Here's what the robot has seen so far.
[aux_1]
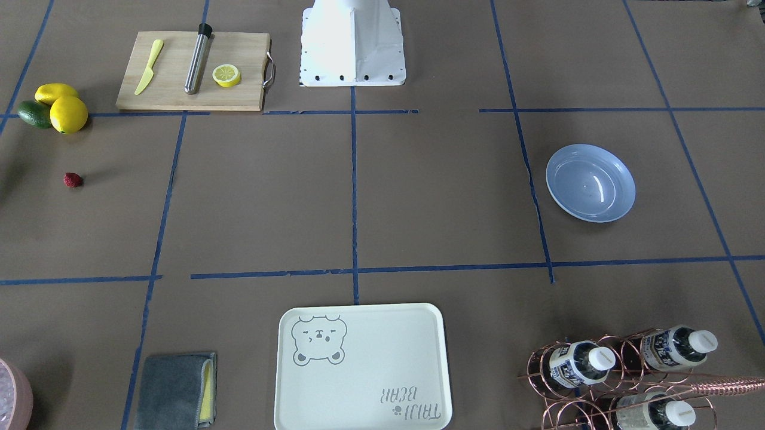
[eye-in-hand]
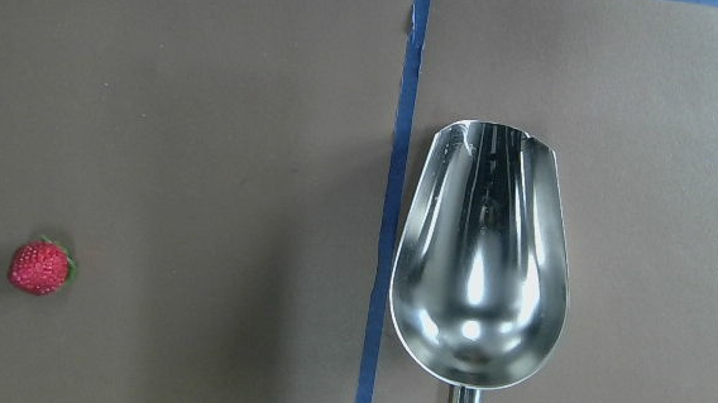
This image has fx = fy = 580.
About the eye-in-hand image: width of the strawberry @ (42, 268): 3.3 centimetres
